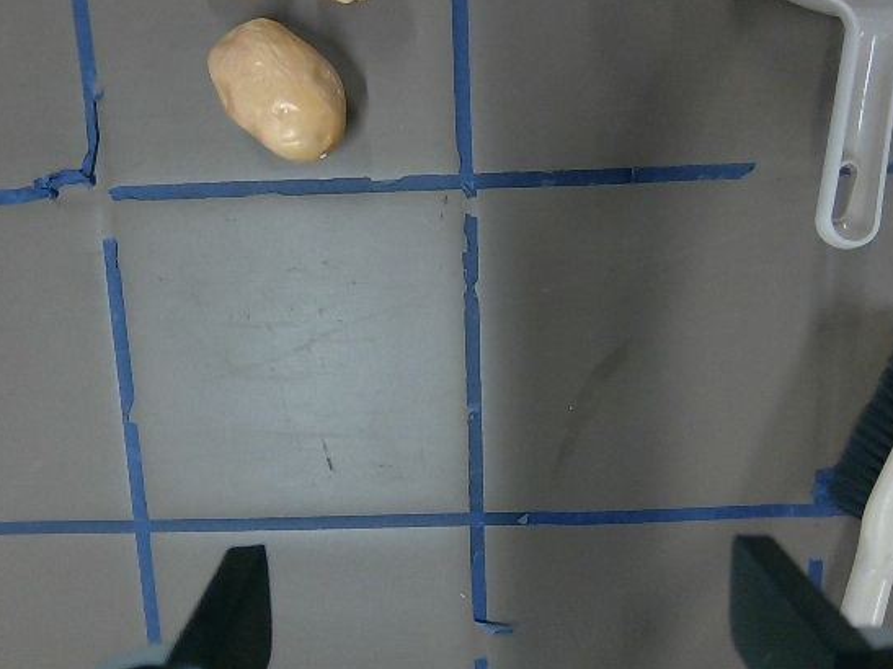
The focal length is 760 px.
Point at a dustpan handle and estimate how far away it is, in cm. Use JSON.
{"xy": [870, 61], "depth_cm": 41.0}
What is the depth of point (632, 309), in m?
0.506
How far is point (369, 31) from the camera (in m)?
0.475
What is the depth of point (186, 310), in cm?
51.3
